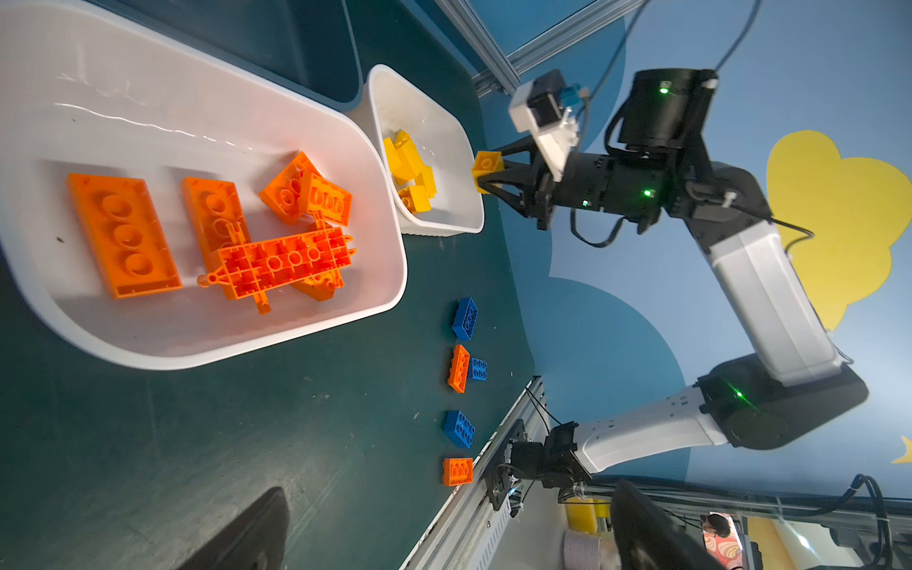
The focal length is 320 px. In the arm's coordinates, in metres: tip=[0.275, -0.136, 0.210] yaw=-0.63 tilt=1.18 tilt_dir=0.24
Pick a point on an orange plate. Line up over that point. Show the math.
Orange plate: at (112, 203)
Going straight down, the gripper lands at: (170, 464)
Gap right in the image ≈ -0.060 m
Gap up in the image ≈ 0.133 m
Image right, in the arm's axes = (cos(yaw), sin(yaw)) = (cos(-0.63), sin(-0.63)) = (0.808, -0.589)
Image up, in the arm's axes = (-sin(yaw), cos(yaw)) = (0.589, 0.808)
Move = gap right · image right + gap up · image up = -0.060 · (0.808, -0.589) + 0.133 · (0.589, 0.808) = (0.030, 0.143) m
Target = tip + move = (0.275, -0.136) + (0.030, 0.143) = (0.305, 0.007) m
Length of the move = √(0.030² + 0.143²) = 0.146 m
Lined up before moving (within 0.02 m)? 0.146 ≥ 0.02, so no
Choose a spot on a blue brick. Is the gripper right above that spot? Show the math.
Blue brick: at (457, 426)
Going straight down, the gripper lands at: (170, 464)
Gap right in the image ≈ 0.321 m
Gap up in the image ≈ 0.020 m
Image right, in the arm's axes = (cos(yaw), sin(yaw)) = (cos(-0.63), sin(-0.63)) = (0.808, -0.589)
Image up, in the arm's axes = (-sin(yaw), cos(yaw)) = (0.589, 0.808)
Move = gap right · image right + gap up · image up = 0.321 · (0.808, -0.589) + 0.020 · (0.589, 0.808) = (0.271, -0.173) m
Target = tip + move = (0.275, -0.136) + (0.271, -0.173) = (0.546, -0.309) m
Length of the move = √(0.271² + (-0.173)²) = 0.322 m
Lined up (within 0.02 m)? 0.322 ≥ 0.02, so no
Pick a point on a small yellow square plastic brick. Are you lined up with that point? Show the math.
Small yellow square plastic brick: at (489, 163)
Going straight down, the gripper lands at: (170, 464)
Gap right in the image ≈ 0.216 m
Gap up in the image ≈ 0.313 m
Image right, in the arm's axes = (cos(yaw), sin(yaw)) = (cos(-0.63), sin(-0.63)) = (0.808, -0.589)
Image up, in the arm's axes = (-sin(yaw), cos(yaw)) = (0.589, 0.808)
Move = gap right · image right + gap up · image up = 0.216 · (0.808, -0.589) + 0.313 · (0.589, 0.808) = (0.359, 0.126) m
Target = tip + move = (0.275, -0.136) + (0.359, 0.126) = (0.634, -0.010) m
Length of the move = √(0.359² + 0.126²) = 0.380 m
Lined up (within 0.02 m)? 0.380 ≥ 0.02, so no
